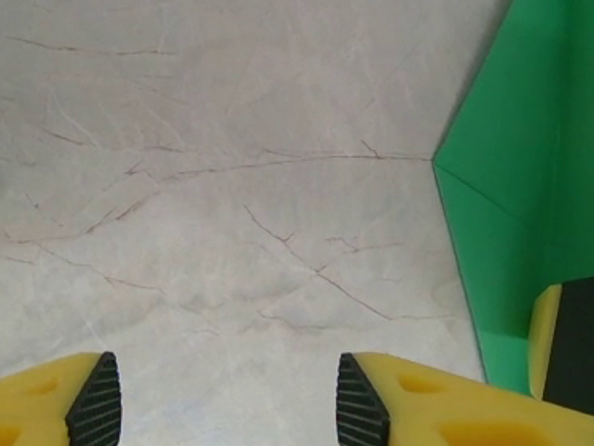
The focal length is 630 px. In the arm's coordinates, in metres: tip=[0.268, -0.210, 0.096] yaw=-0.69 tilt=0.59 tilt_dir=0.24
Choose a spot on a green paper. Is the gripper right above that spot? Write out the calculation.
Green paper: at (586, 137)
Where the gripper would land: (114, 282)
Error right in the image ≈ 0.159 m
Error up in the image ≈ 0.039 m
Image right, in the arm's axes = (cos(yaw), sin(yaw)) = (cos(-0.69), sin(-0.69)) = (0.771, -0.637)
Image up, in the arm's axes = (-sin(yaw), cos(yaw)) = (0.637, 0.771)
Move = error right × image right + error up × image up = 0.159 × (0.771, -0.637) + 0.039 × (0.637, 0.771) = (0.147, -0.071) m
Target = tip + move = (0.268, -0.210) + (0.147, -0.071) = (0.415, -0.281) m
Distance to move = √(0.147² + (-0.071)²) = 0.163 m
Lined up (within 0.02 m)? 0.163 ≥ 0.02, so no
